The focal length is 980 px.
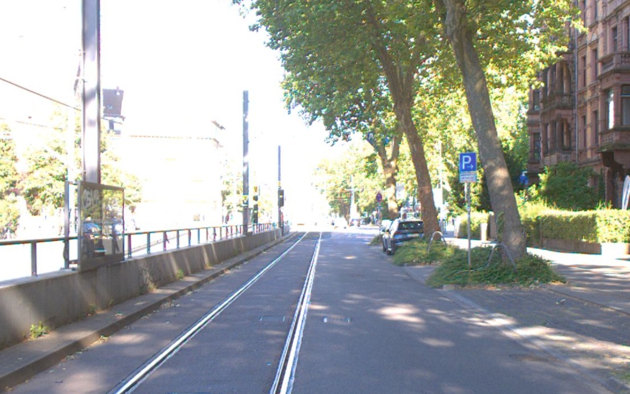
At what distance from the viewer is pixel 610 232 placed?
3569 cm

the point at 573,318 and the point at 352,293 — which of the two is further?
the point at 352,293

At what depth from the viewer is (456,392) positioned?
28.5 feet

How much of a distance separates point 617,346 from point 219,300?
8704 mm

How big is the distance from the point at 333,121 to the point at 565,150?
15183mm

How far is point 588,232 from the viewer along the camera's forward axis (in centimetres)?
3741

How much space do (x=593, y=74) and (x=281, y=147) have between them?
28.3m

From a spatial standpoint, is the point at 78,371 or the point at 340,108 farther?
the point at 340,108

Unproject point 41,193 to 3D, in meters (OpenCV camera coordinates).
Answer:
(-20.49, -0.25, 74.37)

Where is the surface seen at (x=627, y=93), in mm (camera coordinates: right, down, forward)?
(16700, -5304, 52224)

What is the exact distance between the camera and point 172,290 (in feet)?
63.4

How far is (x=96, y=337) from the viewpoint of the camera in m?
12.2

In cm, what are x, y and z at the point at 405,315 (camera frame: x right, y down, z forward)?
(144, 179, 1556)

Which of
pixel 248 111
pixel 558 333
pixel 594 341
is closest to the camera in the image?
pixel 594 341

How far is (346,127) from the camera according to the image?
64581 millimetres

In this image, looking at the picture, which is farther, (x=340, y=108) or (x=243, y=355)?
(x=340, y=108)

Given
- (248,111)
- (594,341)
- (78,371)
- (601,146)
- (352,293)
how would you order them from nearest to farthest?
(78,371)
(594,341)
(352,293)
(248,111)
(601,146)

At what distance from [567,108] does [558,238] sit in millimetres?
22263

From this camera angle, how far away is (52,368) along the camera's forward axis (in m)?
10.0

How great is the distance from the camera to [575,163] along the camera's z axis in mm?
50335

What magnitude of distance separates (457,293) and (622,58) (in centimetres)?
3329

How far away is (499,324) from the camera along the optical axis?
1460cm

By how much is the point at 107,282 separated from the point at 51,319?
320cm
